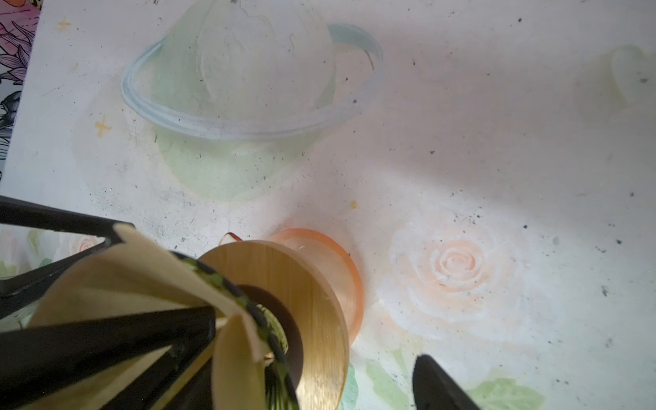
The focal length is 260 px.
Q1. I'd like to know which is nearer the camera: the wooden collar at x=308, y=296 or the point at x=467, y=94.
A1. The wooden collar at x=308, y=296

Q2. What depth would a depth sensor at the camera report for the point at x=53, y=187?
A2. 31.1 centimeters

Q3. Tell me the distance from the viewpoint to the point at x=368, y=399.
A3. 20.7 centimeters

Q4. How far back from the lens is the point at x=340, y=108?
A4. 22.6 centimeters

